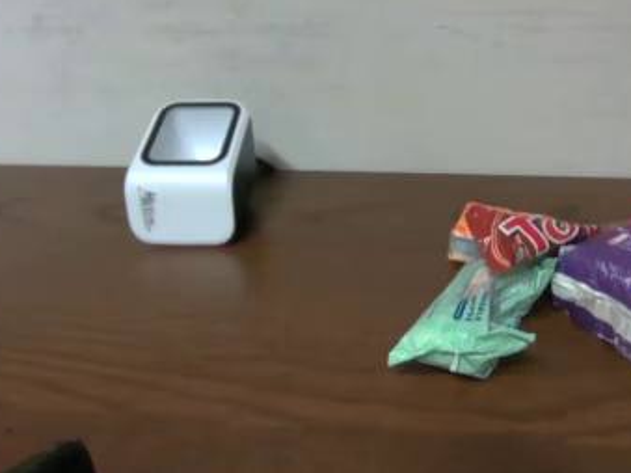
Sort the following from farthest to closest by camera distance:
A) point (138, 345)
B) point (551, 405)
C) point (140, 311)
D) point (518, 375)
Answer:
point (140, 311), point (138, 345), point (518, 375), point (551, 405)

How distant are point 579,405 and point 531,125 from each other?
32.8 centimetres

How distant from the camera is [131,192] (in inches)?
19.88

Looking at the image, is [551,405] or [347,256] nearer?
[551,405]

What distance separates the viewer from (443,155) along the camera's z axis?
0.605m

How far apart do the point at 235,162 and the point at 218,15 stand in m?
0.172

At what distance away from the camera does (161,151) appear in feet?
1.718

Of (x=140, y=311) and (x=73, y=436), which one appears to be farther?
(x=140, y=311)

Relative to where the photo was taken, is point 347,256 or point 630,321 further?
point 347,256

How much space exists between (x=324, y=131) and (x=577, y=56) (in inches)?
9.89

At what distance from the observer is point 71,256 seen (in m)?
0.518

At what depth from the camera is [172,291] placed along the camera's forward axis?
1.511ft

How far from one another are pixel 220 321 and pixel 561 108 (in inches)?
14.79

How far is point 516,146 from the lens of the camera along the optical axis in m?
0.586

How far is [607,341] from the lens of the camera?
14.20 inches

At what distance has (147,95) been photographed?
0.641 m

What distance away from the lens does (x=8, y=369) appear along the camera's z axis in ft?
1.294

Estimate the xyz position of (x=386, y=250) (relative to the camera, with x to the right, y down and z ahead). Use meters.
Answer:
(0.059, 0.012, 0.490)

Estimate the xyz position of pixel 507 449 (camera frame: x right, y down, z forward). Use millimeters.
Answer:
(100, 111, 300)

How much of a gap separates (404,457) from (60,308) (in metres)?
0.278

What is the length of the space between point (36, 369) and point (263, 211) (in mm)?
241

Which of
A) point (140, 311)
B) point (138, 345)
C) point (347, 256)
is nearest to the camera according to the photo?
point (138, 345)

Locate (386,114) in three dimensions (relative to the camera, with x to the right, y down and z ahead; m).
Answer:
(0.071, -0.120, 0.598)
